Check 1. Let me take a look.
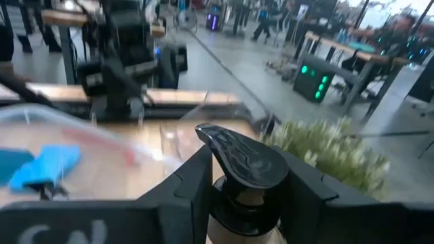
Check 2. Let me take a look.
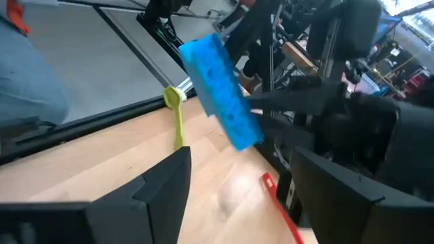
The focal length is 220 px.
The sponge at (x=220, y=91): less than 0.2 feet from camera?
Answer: no
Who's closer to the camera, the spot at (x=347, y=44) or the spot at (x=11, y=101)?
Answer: the spot at (x=347, y=44)
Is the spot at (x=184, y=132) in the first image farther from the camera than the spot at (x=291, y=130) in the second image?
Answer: yes
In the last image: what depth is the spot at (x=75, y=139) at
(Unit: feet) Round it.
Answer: approx. 1 foot
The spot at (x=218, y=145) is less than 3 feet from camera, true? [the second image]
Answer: yes
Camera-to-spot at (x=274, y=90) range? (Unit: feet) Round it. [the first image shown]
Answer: approx. 11 feet
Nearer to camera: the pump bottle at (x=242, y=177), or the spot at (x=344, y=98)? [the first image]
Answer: the pump bottle at (x=242, y=177)
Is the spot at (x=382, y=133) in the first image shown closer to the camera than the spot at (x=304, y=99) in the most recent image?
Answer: no
